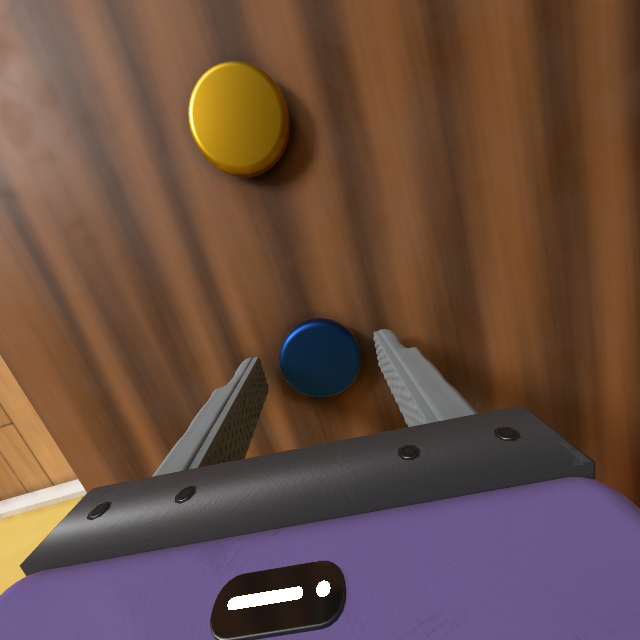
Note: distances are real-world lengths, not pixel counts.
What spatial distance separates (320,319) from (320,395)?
49 millimetres

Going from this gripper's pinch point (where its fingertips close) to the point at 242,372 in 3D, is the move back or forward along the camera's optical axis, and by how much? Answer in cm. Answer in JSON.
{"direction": "back", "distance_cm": 2.3}

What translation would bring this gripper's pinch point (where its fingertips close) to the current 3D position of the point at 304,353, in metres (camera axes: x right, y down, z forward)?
(-0.009, -0.005, -0.002)

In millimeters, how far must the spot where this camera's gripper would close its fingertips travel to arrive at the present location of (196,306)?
84

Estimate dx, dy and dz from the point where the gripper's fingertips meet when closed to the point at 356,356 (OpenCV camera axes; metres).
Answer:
(0.023, -0.003, -0.002)

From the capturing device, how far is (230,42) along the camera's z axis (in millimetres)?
150

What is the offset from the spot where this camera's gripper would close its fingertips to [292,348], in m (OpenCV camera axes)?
(-0.017, -0.008, -0.003)

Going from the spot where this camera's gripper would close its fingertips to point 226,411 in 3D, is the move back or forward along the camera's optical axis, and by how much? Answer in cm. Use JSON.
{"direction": "back", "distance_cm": 6.1}

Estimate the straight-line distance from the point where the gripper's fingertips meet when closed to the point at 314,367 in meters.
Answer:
0.005

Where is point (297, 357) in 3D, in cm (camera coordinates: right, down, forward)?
(-1.4, 2.3, 18.2)

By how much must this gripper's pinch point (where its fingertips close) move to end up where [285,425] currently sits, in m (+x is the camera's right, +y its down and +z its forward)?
(-0.024, 0.048, 0.021)

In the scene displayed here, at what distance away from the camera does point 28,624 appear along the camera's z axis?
0.046 metres

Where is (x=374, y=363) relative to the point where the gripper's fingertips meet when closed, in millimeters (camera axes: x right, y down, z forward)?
(36, 3, 10)

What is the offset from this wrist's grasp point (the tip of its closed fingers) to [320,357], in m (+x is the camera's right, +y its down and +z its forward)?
(0.000, -0.003, -0.002)

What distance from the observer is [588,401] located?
0.201 m

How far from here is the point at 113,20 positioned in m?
0.147

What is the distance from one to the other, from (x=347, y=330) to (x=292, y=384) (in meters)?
0.049

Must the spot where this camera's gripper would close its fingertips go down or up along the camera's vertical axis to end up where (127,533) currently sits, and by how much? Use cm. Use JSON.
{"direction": "down", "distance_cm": 1.7}

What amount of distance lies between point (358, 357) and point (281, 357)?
0.157 ft

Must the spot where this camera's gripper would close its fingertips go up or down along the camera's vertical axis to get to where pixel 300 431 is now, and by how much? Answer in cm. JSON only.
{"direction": "down", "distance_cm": 5.2}
